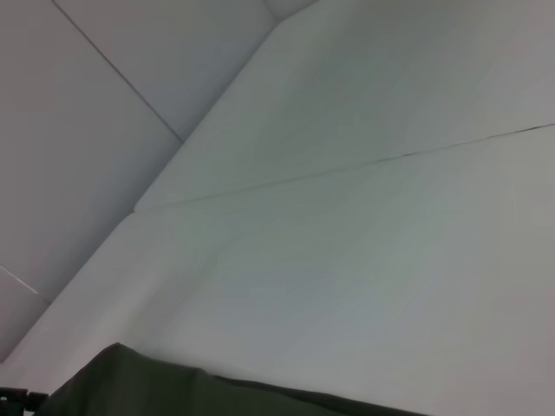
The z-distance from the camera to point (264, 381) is 40.3 cm.
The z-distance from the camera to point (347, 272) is 43.1 cm.
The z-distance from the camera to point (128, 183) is 99.6 cm.
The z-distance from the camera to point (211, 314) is 52.0 cm.
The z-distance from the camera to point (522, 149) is 40.5 cm.
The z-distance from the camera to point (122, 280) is 73.0 cm.
